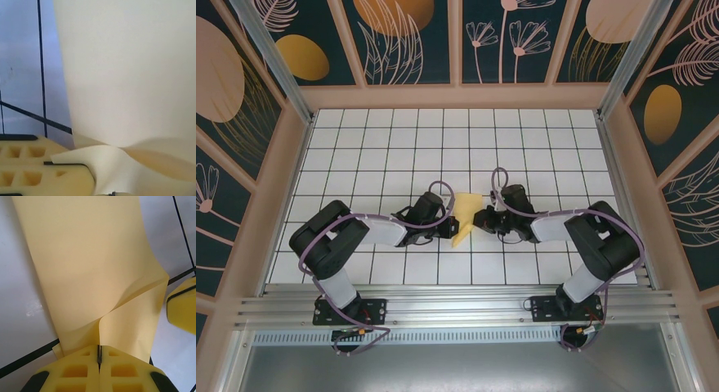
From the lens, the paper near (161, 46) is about 9.8 centimetres away.
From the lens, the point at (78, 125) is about 15.2 centimetres away.
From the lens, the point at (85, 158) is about 13.3 centimetres away.
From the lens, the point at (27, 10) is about 19.0 centimetres away.
